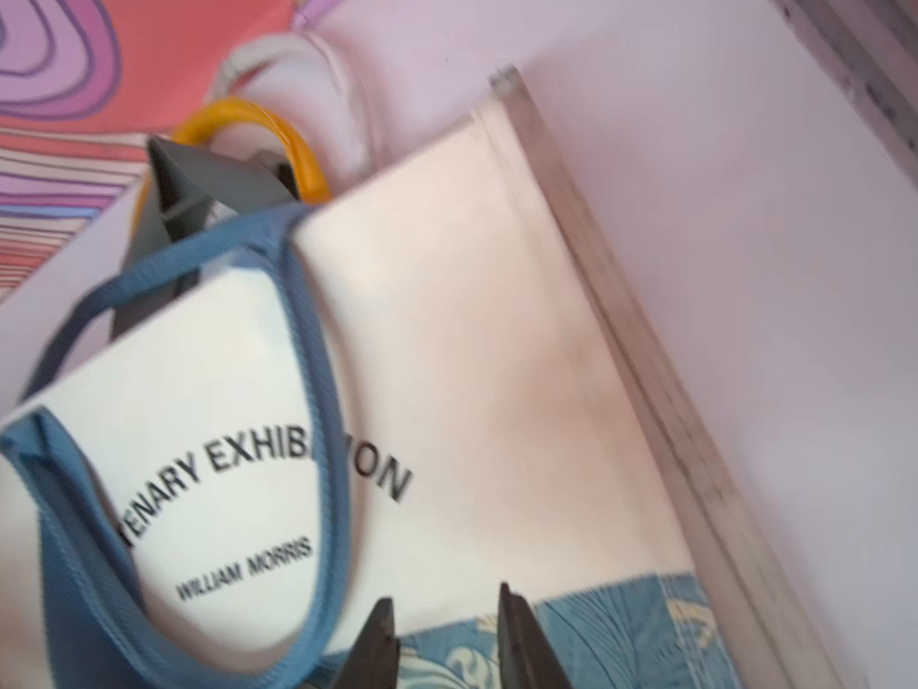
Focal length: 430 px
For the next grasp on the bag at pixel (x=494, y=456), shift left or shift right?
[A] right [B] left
A
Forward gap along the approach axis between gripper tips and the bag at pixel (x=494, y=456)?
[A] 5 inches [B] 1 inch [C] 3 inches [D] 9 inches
C
